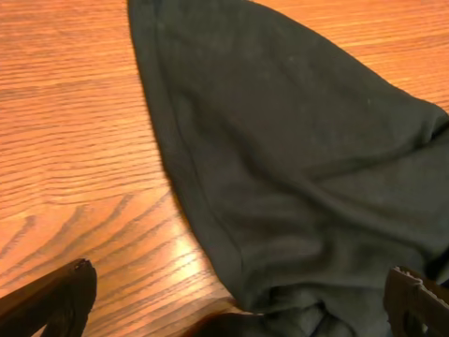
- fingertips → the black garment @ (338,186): 16.3 cm
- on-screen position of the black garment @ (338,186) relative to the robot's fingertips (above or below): above
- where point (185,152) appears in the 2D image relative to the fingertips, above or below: above
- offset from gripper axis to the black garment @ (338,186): right 7.6 cm, down 4.5 cm
